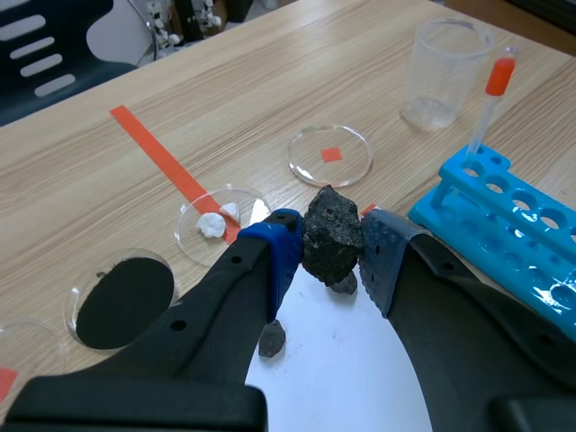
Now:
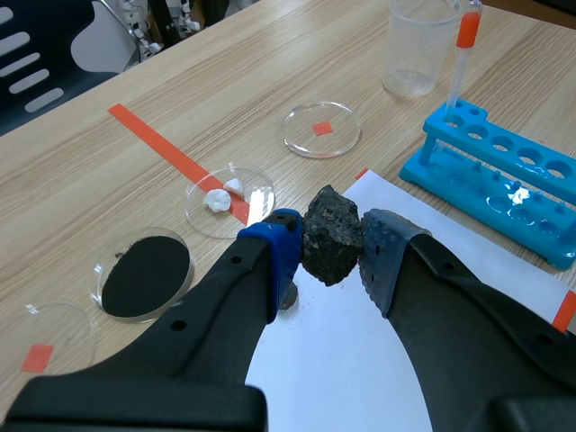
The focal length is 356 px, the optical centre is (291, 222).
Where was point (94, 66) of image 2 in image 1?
[110, 54]
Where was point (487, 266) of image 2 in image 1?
hidden
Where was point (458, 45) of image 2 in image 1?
[487, 92]
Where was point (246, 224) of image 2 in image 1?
hidden
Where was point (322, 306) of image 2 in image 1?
[310, 357]
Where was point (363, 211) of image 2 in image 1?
hidden
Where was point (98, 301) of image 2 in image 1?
[71, 326]
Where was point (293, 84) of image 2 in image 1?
[306, 101]
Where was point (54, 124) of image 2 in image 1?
[53, 121]
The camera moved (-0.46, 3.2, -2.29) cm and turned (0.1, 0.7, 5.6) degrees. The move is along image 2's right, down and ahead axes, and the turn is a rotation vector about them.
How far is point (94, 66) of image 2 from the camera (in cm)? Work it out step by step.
Match in image 1: (110, 54)
Lens distortion: small
Corrected for the turn = (110, 54) rotated by (-0.1, -0.7, -5.6) degrees = (89, 72)
Disparity in y = 72 − 66 = 6 px, too small to triangulate
Depth ≈ 161.5 cm
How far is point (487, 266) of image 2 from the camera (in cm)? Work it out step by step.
Match in image 1: hidden, so can't triangulate
Depth ≈ 30.0 cm
